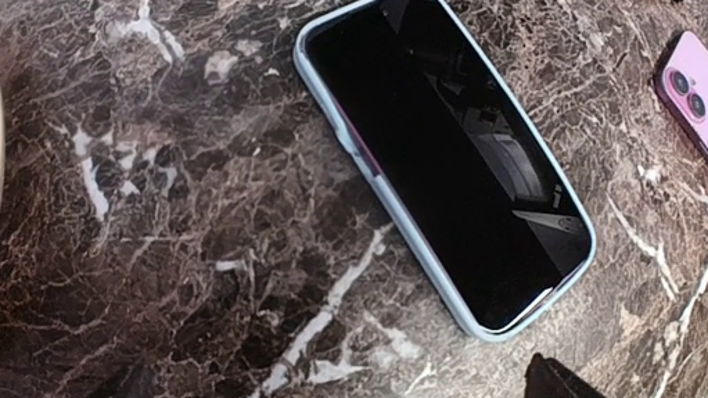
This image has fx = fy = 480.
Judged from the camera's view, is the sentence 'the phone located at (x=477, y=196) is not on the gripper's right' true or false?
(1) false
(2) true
1
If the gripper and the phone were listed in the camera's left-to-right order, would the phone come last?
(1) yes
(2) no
1
